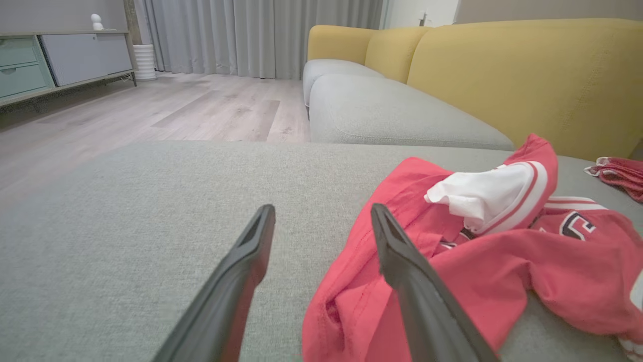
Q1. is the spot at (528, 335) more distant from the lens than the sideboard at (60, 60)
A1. No.

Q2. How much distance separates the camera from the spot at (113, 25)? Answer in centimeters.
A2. 235.0

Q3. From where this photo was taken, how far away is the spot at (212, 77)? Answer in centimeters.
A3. 316.8

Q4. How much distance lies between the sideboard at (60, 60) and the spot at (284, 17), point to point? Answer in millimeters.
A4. 2436

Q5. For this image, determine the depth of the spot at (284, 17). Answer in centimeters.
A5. 310.5

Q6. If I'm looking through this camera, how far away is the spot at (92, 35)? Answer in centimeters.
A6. 180.4

